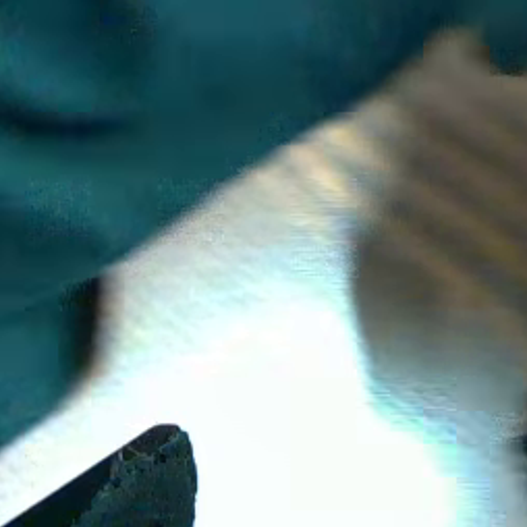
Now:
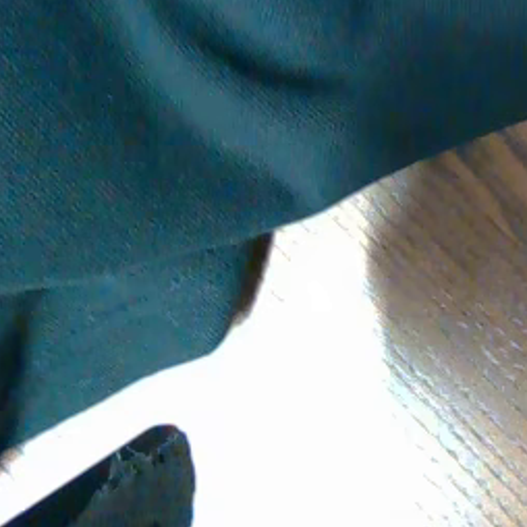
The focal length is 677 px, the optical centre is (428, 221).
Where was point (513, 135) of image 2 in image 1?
[327, 143]
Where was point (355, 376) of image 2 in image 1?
[215, 407]
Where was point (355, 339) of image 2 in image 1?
[209, 370]
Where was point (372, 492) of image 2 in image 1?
[251, 522]
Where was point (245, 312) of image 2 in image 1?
[100, 360]
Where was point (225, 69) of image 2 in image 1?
[7, 127]
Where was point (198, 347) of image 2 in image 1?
[49, 403]
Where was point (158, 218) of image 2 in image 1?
out of view
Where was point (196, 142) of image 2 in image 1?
out of view
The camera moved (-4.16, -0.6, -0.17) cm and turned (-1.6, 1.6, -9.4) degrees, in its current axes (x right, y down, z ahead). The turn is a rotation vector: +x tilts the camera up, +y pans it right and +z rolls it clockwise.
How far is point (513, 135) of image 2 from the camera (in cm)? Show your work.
Same point in image 1: (327, 143)
Lens distortion: small
Without the rotation = (327, 143) rotated by (1.6, -1.6, 9.4) degrees = (323, 106)
Parallax in x = 323 - 513 = -190 px
Pixels from centre = 323 - 428 = -105 px
Depth = (focal length × move right - pixels from centre × move ahead) / parallax = (677 × (-4.16) - (-105) × (-0.17)) / (-190) = (-2816.32 - 17.85) / (-190) = -2834.17 / (-190) = 14.9 cm
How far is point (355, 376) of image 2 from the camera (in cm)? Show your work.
Same point in image 1: (215, 407)
Lens distortion: small
Without the rotation = (215, 407) rotated by (1.6, -1.6, 9.4) degrees = (169, 350)
Parallax in x = 169 - 355 = -186 px
Pixels from centre = 169 - 428 = -259 px
Depth = (focal length × move right - pixels from centre × move ahead) / parallax = (677 × (-4.16) - (-259) × (-0.17)) / (-186) = (-2816.32 - 44.03) / (-186) = -2860.35 / (-186) = 15.4 cm
